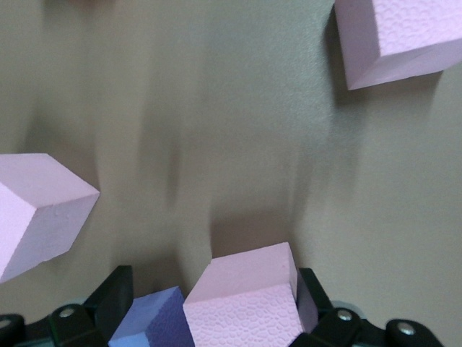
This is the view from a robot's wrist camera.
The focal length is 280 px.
Cropping steadily from the right border, which object starts losing pixels first: the purple block located at (154, 322) or the pink block located at (47, 202)?
A. the purple block
B. the pink block
Answer:
A. the purple block
If someone looks at a mirrored copy of this photo, which side, right or left, should they search for the pink block located at (47, 202)?
A. right
B. left
Answer:
A. right
